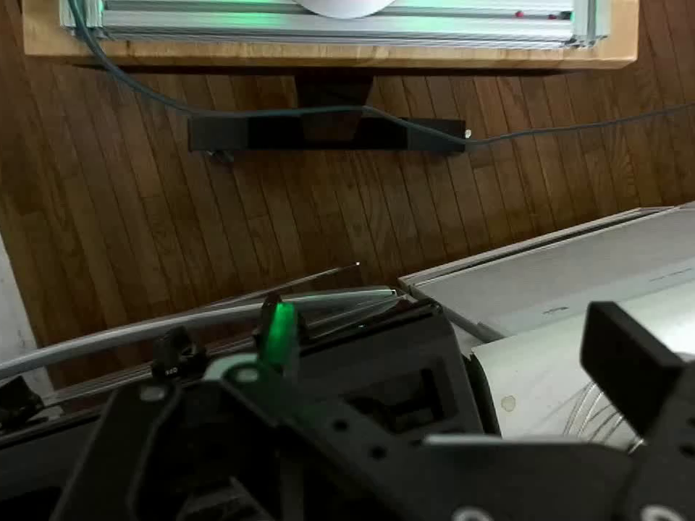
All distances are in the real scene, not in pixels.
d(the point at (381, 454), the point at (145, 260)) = 1.39 m.
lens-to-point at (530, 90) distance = 1.45 m.
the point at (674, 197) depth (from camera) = 1.47 m.
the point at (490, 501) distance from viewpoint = 0.08 m.
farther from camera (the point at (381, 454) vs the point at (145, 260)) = The point at (145, 260).
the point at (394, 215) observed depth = 1.42 m.
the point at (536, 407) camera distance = 0.43 m.
